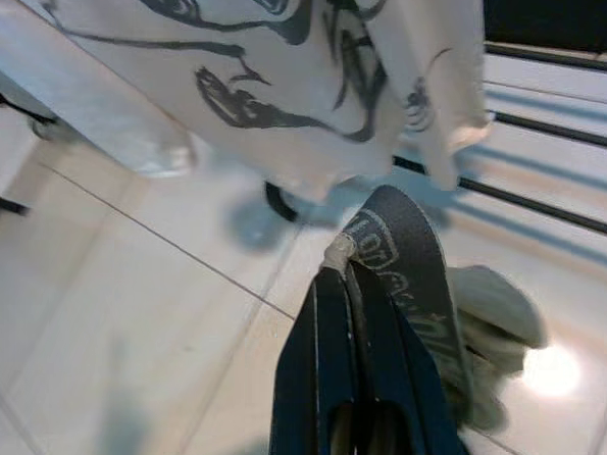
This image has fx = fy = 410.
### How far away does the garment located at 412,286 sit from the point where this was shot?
around 11.4 cm

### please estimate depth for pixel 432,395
around 7.3 cm

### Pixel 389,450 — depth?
around 7.0 cm

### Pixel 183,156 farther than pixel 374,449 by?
around 40.9 cm

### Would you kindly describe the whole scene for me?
A dark gripper is holding a piece of grey fabric with lettering above a pale tiled floor. White fabric with dark line drawings hangs at the top, and dark bars run along the right side. A bright reflection shines on the floor at the lower right.

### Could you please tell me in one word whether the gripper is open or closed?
Closed

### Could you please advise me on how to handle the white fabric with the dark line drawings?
Please lift it gently by an edge and keep it clear of the dark bars so that it doesn't snag.

